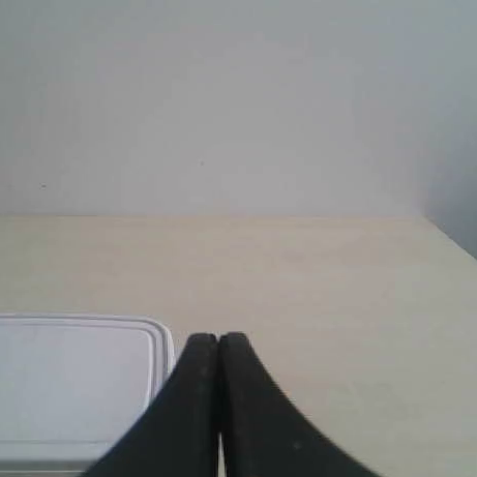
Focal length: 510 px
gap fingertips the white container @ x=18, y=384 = 24.6 cm
